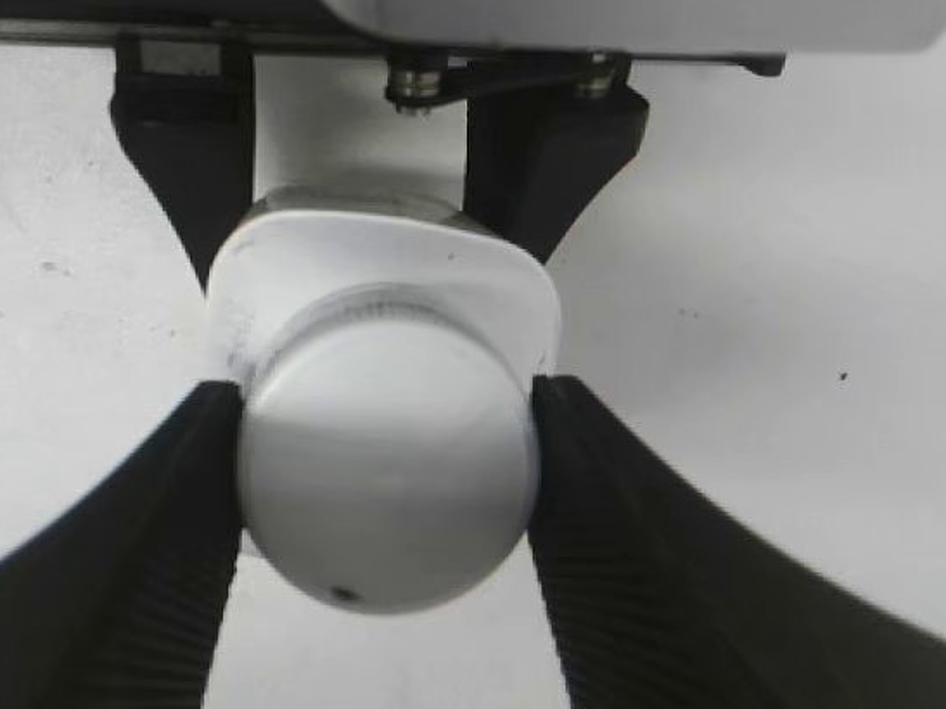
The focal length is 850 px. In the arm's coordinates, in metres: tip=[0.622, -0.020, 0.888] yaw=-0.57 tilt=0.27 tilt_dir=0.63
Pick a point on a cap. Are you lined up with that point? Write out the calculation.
Cap: pixel (383, 476)
Spot straight below the gripper: (388, 440)
Error right in the picture ≈ -0.003 m
Error up in the picture ≈ 0.004 m
Picture right, in the arm's axes = (cos(yaw), sin(yaw)) = (cos(-0.57), sin(-0.57)) = (0.842, -0.540)
Picture up, in the arm's axes = (-sin(yaw), cos(yaw)) = (0.540, 0.842)
Move = error right × picture right + error up × picture up = -0.003 × (0.842, -0.540) + 0.004 × (0.540, 0.842) = (0.000, 0.005) m
Goal = tip + move = (0.622, -0.020) + (0.000, 0.005) = (0.622, -0.015) m
Distance to move = √(0.000² + 0.005²) = 0.005 m
Lined up (within 0.02 m)? 0.005 < 0.02, so yes
